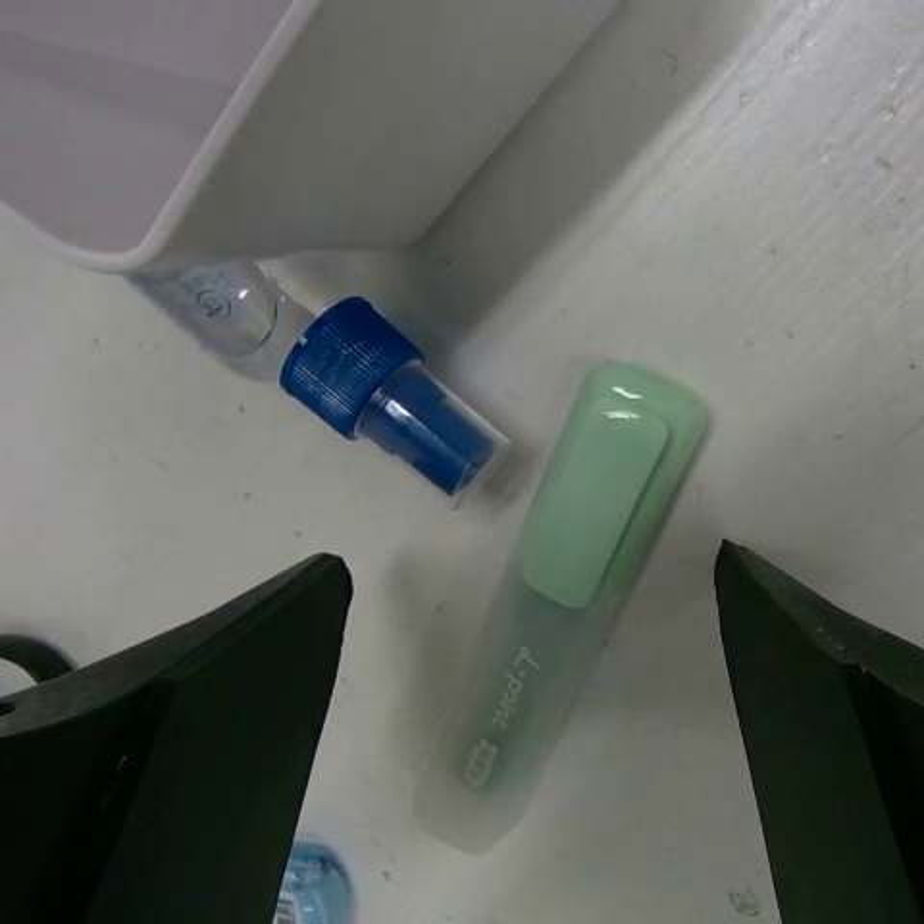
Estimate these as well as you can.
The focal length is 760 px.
Is the green marker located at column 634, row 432 positioned less than 20 mm from the arm's fingertips?
Answer: no
